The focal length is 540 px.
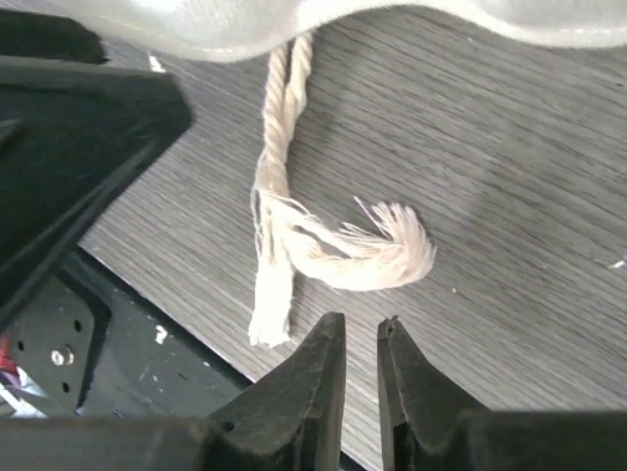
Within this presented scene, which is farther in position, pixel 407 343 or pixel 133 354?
pixel 133 354

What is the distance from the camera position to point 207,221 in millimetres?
231

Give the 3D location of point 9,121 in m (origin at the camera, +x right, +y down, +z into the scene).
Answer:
(-0.057, -0.021, 0.109)

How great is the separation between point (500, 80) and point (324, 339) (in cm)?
9.4

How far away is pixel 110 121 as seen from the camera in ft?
0.393

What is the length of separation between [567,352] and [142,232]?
18.7 cm

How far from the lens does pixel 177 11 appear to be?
0.394 feet

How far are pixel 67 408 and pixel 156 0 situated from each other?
0.820ft

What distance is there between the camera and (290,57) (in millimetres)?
197

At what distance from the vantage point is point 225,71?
21.4 cm

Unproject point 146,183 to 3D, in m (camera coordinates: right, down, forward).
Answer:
(-0.073, -0.022, 0.248)

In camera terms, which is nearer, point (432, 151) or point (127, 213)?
point (432, 151)

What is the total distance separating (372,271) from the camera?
18.8cm

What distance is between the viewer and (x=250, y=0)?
4.82 inches

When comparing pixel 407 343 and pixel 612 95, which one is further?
pixel 612 95

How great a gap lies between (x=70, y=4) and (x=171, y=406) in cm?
18.8

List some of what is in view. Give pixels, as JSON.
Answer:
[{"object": "cord", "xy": [279, 185]}]

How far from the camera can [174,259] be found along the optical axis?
246 millimetres
